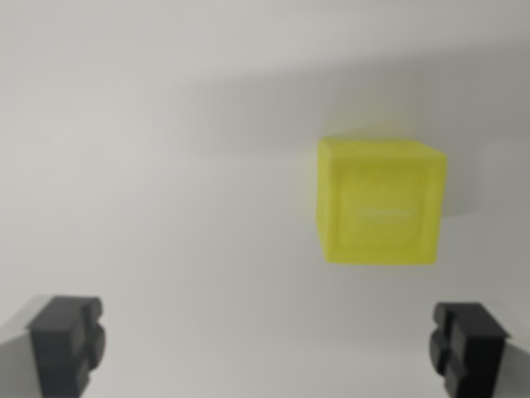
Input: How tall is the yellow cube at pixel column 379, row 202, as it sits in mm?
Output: 56
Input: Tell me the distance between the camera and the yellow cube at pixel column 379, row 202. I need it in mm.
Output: 196
